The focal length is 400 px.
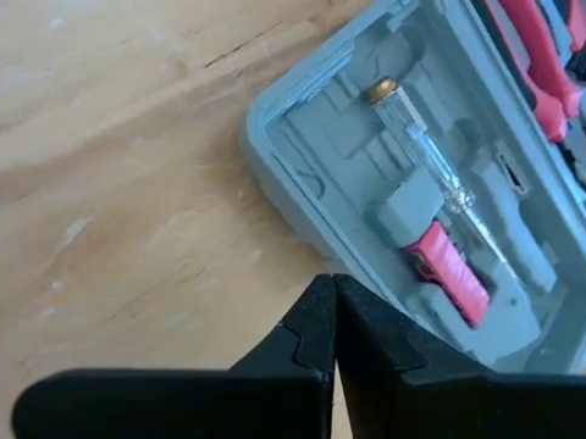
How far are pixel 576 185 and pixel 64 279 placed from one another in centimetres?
25.5

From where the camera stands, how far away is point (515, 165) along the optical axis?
0.663ft

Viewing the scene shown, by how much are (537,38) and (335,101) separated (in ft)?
0.43

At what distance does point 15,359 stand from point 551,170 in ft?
0.80

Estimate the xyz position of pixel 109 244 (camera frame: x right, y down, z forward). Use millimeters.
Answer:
(-60, 8, 127)

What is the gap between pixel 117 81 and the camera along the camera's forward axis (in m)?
0.13

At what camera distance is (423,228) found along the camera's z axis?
6.69 inches

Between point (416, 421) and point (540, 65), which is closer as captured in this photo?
point (416, 421)

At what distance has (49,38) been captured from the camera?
122mm

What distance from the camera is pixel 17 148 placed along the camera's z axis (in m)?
0.12

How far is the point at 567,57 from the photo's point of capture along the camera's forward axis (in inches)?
9.18

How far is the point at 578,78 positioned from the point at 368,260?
185mm

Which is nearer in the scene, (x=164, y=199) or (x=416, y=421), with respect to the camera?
(x=416, y=421)

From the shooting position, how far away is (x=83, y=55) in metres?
0.13

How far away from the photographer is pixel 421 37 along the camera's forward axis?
0.19 metres

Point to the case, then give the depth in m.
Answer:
(307, 159), 0.162 m

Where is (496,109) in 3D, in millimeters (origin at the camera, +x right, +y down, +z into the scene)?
(99, -54, 193)

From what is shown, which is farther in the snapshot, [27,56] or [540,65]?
[540,65]
